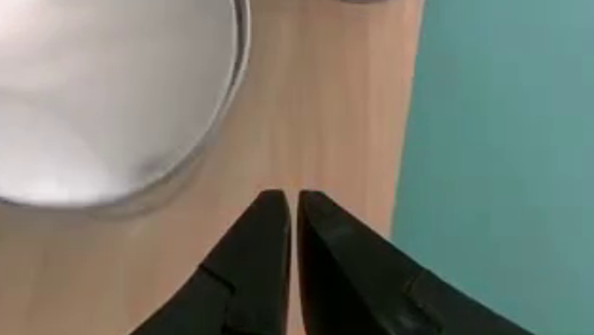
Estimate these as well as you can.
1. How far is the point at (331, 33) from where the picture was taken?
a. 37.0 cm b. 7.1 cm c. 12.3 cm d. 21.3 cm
d
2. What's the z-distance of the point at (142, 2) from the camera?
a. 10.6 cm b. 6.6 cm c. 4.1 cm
a
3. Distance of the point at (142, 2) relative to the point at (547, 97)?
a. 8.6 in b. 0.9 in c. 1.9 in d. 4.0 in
a
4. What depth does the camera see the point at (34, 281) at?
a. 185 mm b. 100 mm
a
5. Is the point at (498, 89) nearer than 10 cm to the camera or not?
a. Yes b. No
b
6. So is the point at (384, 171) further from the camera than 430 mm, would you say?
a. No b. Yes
a
